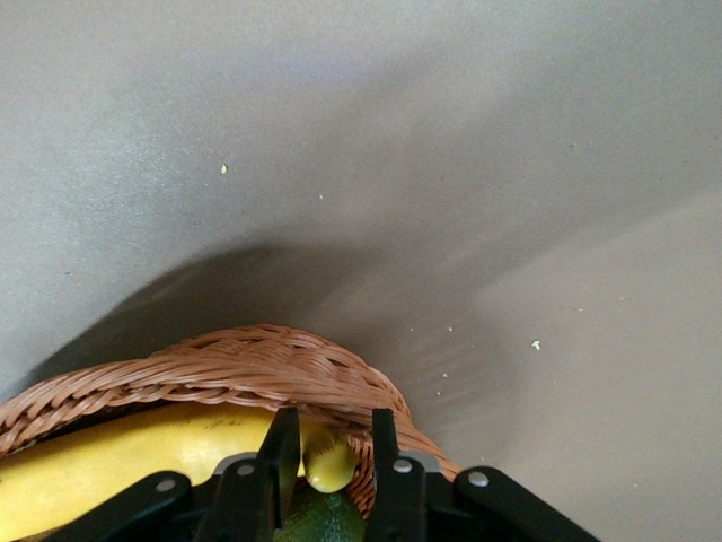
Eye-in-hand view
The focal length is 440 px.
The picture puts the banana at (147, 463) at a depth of 0.195 m.
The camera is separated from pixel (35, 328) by 0.220 m.
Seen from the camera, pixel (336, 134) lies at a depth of 0.174 m.
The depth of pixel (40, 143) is 0.174 m.
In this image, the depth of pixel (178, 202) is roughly 0.187 m.
